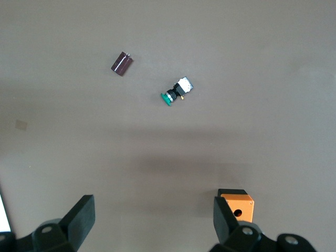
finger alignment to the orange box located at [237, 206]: right: 18.6 cm; down: 18.1 cm
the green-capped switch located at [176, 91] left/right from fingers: right: 3.2 cm
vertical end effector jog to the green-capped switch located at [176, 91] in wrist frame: up: 10.6 cm
